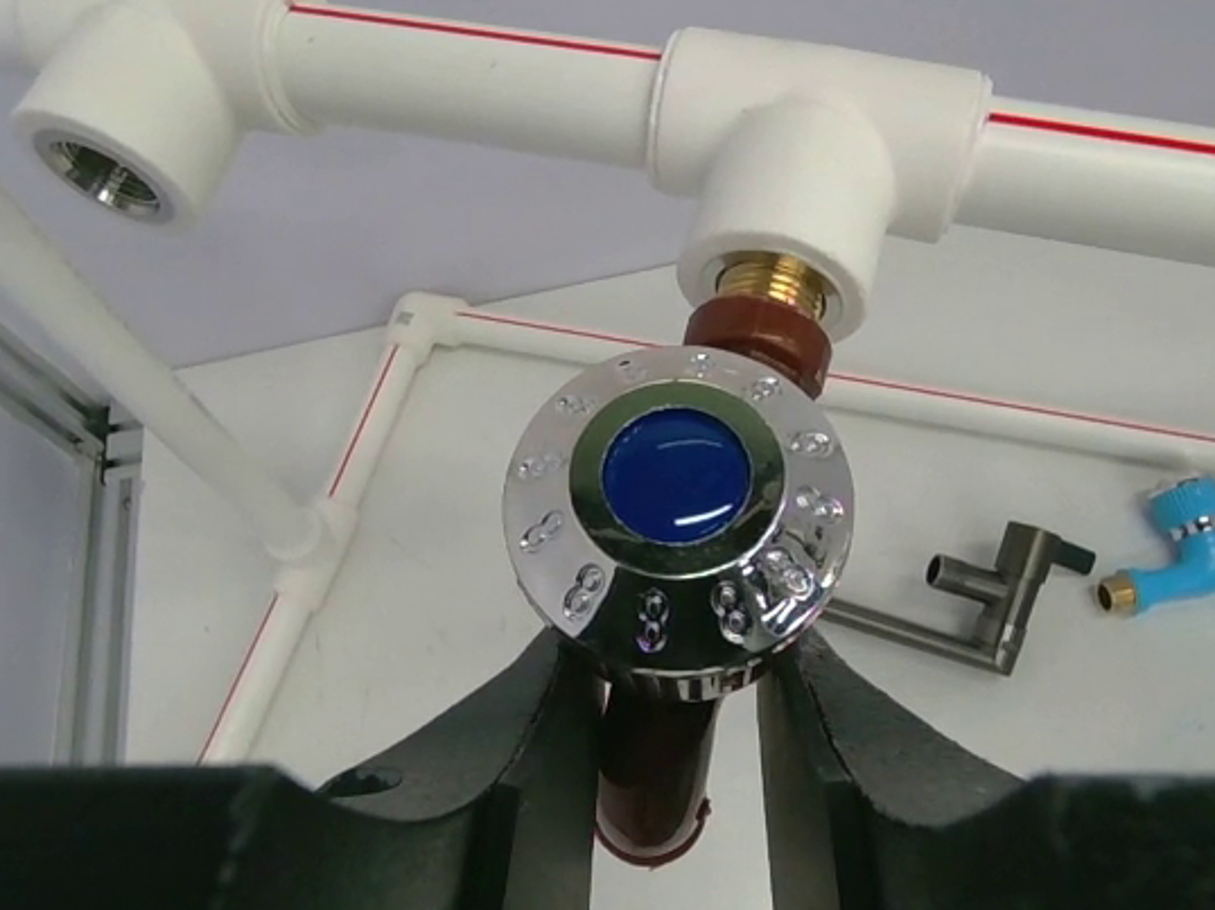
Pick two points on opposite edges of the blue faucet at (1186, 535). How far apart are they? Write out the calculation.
Real span ≈ 6.9 cm
Opposite edges: (1180, 483), (1194, 598)
Span in pixels = sqrt((1194 - 1180)^2 + (598 - 483)^2) = 116 px
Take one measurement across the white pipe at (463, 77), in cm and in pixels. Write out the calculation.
Real span ≈ 2.3 cm
Opposite edges: (455, 139), (471, 25)
Span in pixels = sqrt((471 - 455)^2 + (139 - 25)^2) = 115 px
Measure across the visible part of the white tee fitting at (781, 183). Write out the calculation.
Real span ≈ 6.3 cm
Opposite edges: (648, 161), (954, 212)
Span in pixels = sqrt((954 - 648)^2 + (212 - 161)^2) = 310 px
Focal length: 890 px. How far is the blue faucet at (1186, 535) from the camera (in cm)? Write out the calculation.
Depth = focal length * real span / span in pixels = 890 * 6.9 / 116 = 52.9 cm
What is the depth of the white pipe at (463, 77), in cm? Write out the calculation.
Depth = focal length * real span / span in pixels = 890 * 2.3 / 115 = 17.8 cm
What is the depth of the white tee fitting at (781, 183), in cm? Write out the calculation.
Depth = focal length * real span / span in pixels = 890 * 6.3 / 310 = 18.1 cm
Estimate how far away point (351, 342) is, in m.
0.642
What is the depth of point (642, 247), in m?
0.639
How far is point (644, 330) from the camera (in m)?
0.631
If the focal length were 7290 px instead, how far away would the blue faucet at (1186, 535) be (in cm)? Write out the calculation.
Depth = focal length * real span / span in pixels = 7290 * 6.9 / 116 = 433.6 cm
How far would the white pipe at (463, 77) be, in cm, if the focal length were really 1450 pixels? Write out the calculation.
Depth = focal length * real span / span in pixels = 1450 * 2.3 / 115 = 29.0 cm
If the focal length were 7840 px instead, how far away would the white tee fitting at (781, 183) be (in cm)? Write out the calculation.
Depth = focal length * real span / span in pixels = 7840 * 6.3 / 310 = 159.3 cm
